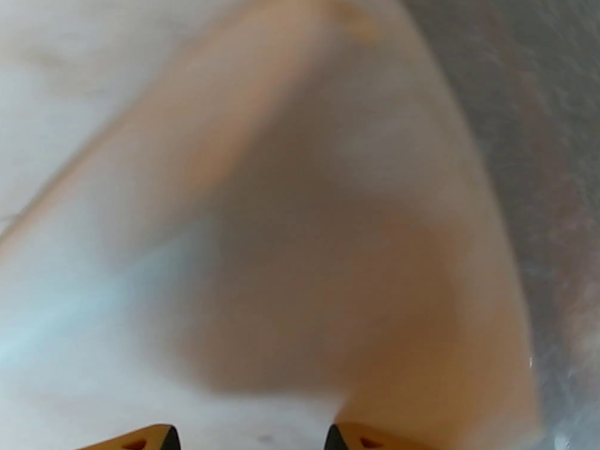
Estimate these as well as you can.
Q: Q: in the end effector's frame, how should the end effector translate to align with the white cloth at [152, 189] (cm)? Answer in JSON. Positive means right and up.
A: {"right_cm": -2.4, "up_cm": 4.8}
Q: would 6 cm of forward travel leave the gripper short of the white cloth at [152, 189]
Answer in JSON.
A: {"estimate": false}
